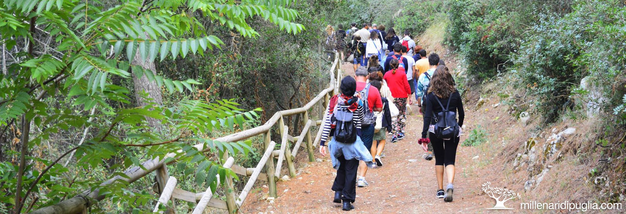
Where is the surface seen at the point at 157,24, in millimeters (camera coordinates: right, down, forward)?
(-881, -467, 2938)

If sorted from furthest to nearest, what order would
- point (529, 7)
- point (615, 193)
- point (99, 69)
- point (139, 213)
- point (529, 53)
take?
point (529, 7) → point (529, 53) → point (615, 193) → point (139, 213) → point (99, 69)

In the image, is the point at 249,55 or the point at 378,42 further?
the point at 378,42

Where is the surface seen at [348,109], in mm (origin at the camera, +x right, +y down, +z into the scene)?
(451, 29, 6660)

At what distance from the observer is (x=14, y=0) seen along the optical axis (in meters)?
2.51

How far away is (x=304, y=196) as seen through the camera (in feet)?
25.6

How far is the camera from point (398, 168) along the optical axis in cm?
936

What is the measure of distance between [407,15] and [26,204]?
2413 centimetres

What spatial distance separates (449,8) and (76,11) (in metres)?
18.2

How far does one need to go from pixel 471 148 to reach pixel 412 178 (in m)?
2.00

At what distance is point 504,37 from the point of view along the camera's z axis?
12281 mm

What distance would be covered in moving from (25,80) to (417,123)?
11.1 m

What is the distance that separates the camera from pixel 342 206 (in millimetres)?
7000

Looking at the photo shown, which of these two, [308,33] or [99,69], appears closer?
[99,69]

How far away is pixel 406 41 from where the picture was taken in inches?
637

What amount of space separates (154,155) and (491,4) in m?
12.8

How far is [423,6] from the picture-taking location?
2617 centimetres

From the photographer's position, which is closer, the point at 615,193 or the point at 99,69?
the point at 99,69

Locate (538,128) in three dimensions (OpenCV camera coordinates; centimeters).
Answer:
(356, 34, 817)

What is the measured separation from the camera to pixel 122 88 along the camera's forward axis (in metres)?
2.84

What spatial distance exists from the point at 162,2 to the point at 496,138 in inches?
317

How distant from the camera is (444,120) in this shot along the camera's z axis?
259 inches

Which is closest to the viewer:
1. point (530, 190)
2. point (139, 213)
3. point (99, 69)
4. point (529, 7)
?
point (99, 69)
